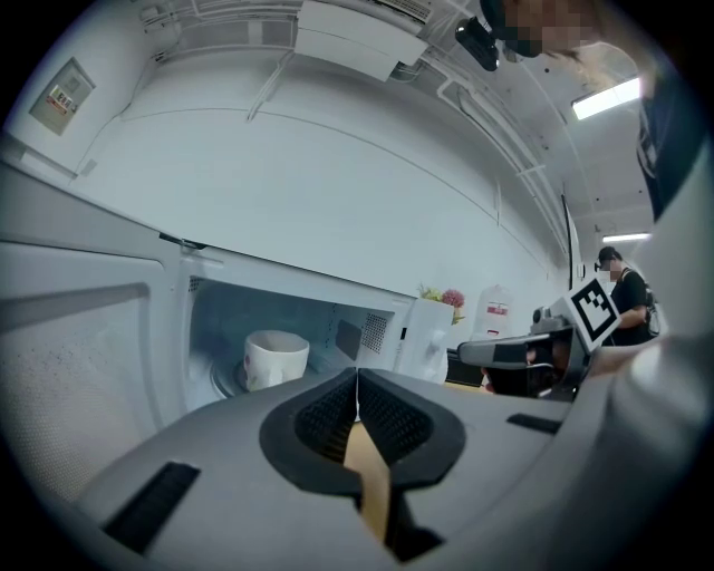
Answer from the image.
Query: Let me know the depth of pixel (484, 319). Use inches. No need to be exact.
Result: 55 inches.
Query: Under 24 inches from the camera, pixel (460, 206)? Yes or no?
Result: No.
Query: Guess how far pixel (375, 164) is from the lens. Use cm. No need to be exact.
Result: 112 centimetres.
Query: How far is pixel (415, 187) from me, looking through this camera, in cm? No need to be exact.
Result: 124 centimetres.
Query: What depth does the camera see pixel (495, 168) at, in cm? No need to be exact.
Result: 172 centimetres.
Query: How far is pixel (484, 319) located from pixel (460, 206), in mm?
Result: 1128 millimetres.
